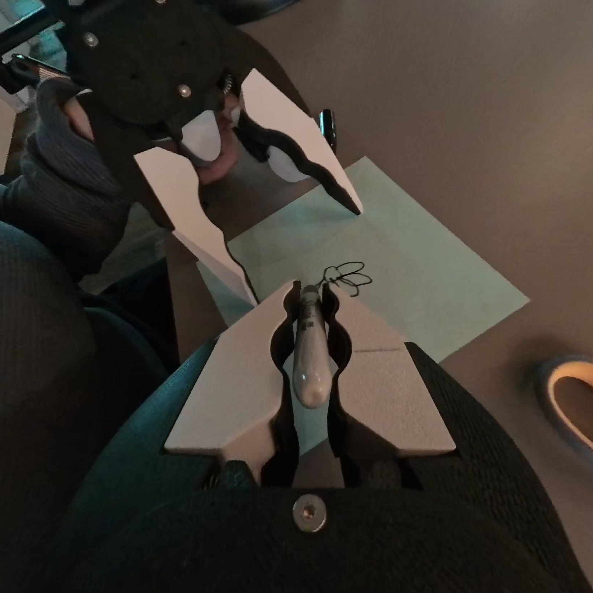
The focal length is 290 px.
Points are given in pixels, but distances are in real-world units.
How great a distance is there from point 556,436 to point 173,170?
23.3 centimetres

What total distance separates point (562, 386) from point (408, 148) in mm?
187

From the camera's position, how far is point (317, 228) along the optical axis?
0.212 m

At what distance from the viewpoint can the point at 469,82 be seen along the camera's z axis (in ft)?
0.781

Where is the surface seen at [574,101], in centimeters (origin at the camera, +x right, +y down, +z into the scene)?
(19.9, -13.7, 20.4)

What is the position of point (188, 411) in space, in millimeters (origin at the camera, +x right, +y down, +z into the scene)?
(-27, 30, 73)

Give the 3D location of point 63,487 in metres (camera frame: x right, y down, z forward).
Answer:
(-0.134, 0.113, 0.170)

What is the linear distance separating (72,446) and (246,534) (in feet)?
0.641

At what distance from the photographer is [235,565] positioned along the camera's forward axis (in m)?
0.043

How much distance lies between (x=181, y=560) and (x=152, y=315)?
1.293ft

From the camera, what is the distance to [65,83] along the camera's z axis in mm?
223

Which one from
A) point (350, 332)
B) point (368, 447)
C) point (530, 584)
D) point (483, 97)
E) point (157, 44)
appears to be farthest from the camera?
point (483, 97)

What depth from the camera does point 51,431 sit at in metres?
0.174

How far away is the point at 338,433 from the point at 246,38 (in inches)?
8.20

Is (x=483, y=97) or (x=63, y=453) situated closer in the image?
(x=63, y=453)

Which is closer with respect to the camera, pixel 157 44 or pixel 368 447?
pixel 368 447

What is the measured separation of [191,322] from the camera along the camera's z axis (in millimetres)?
203

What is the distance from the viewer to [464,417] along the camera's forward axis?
0.067 m

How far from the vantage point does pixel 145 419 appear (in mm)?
71

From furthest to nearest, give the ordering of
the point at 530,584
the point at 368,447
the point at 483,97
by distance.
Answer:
the point at 483,97, the point at 368,447, the point at 530,584

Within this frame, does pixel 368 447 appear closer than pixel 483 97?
Yes

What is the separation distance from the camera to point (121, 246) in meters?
1.488

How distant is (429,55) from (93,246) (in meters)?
0.360
